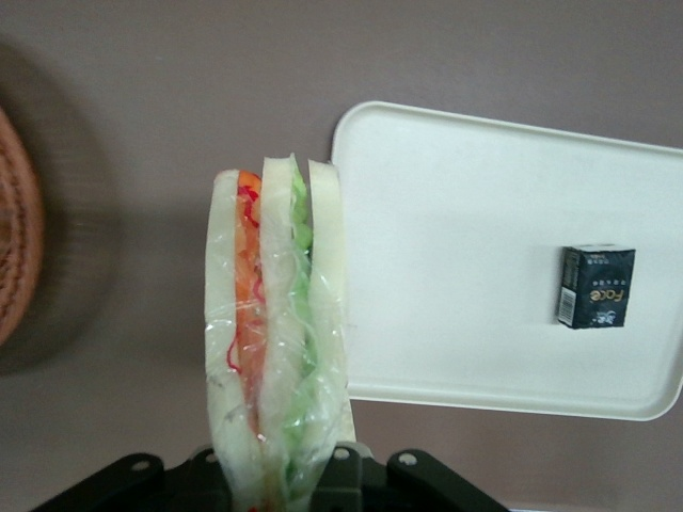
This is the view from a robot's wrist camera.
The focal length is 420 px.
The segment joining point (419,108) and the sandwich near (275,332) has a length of 29 cm.
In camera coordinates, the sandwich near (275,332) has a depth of 11 cm.
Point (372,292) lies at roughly 38 cm from the camera.
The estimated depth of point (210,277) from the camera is 11 cm.
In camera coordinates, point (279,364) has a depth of 11 cm.
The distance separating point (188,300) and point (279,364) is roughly 29 cm.
